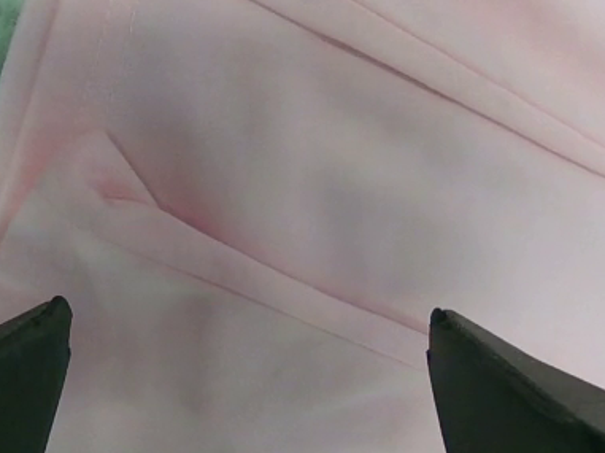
What is the depth value of point (269, 207)?
A) 61.3 centimetres B) 18.3 centimetres C) 33.5 centimetres
B

what is distance of point (477, 332) to the camera
A) 12.5 centimetres B) 5.2 centimetres C) 8.0 centimetres
A

How far away does point (597, 447) sit from the point where this was shot?
A) 7.2 centimetres B) 10.9 centimetres C) 16.4 centimetres
A

What is the distance between point (127, 2) and point (269, 207), measured point to point?
A) 6.7 centimetres B) 4.0 centimetres
A

in the picture how much farther away point (554, 232) is than point (23, 201)
A) 11.3 centimetres B) 5.7 centimetres C) 2.8 centimetres
B

Say whether point (127, 2) is located less than 11 centimetres from the camera that shot this.
A) No B) Yes
A

